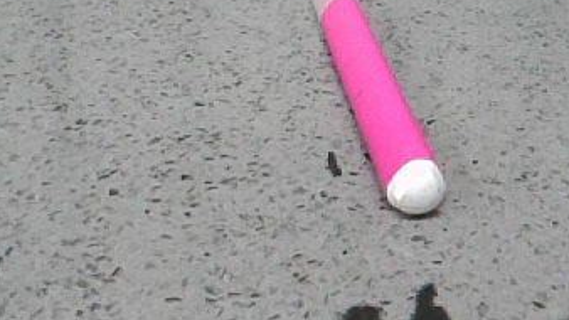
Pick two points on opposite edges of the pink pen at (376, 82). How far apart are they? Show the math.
True span ≈ 1.5 cm
Edge pixels: (347, 95), (395, 75)
Span in the image = √((395 − 347)² + (95 − 75)²) = 52 px
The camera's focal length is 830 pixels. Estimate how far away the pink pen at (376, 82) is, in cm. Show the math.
Distance from the camera = focal length × true span ÷ span in the image = 830 × 1.5 ÷ 52 = 23.9 cm
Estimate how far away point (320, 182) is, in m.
0.219
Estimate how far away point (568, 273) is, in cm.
19.8
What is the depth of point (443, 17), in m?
0.304
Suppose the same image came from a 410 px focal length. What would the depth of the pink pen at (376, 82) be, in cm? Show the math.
Distance from the camera = focal length × true span ÷ span in the image = 410 × 1.5 ÷ 52 = 11.8 cm
